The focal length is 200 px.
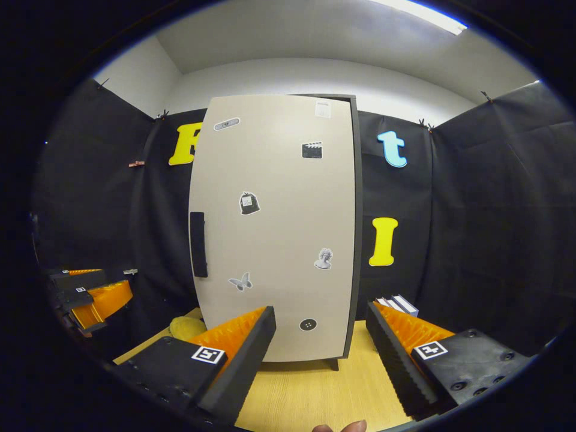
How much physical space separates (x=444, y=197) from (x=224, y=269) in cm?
71.0

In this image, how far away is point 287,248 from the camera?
0.688ft

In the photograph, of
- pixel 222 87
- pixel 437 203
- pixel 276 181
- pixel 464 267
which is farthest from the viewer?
pixel 222 87

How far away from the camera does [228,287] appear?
0.202 metres

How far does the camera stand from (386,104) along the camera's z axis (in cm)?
67.3

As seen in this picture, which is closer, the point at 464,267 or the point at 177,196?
the point at 464,267

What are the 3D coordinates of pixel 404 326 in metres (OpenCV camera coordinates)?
(0.064, 0.073, 0.078)

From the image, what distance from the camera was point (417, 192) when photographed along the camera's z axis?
58.7cm

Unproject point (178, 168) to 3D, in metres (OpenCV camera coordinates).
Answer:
(-0.443, -0.213, 0.655)

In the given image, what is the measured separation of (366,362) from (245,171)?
0.434m

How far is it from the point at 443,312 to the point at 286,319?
0.601 meters

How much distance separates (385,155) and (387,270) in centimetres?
46.5

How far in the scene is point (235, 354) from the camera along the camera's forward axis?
0.069 meters

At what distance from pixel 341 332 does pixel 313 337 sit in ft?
0.134

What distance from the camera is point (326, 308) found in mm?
212

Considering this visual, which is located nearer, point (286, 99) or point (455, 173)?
point (286, 99)

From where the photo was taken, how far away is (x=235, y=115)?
0.207m

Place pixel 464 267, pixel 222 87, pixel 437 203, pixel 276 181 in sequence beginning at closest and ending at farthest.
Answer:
pixel 276 181 < pixel 464 267 < pixel 437 203 < pixel 222 87

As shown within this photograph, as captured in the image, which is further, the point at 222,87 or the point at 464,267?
the point at 222,87

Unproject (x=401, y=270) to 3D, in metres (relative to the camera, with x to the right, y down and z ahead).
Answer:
(0.405, 0.226, 0.583)

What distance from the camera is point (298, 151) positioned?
0.212m

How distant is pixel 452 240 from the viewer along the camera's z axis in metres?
0.452

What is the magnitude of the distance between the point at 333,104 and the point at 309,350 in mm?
393
